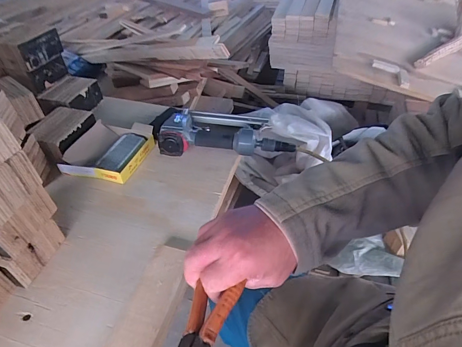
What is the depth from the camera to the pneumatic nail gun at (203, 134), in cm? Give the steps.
Opposite edges: (158, 147), (296, 145)
Actual size across the line of sight ≈ 30.6 cm
Apparent size = √((296 - 158)² + (147 - 145)²) = 138 px
Focal length ≈ 300 px
Depth = focal length · actual size / apparent size = 300 · 30.6 / 138 = 66.5 cm
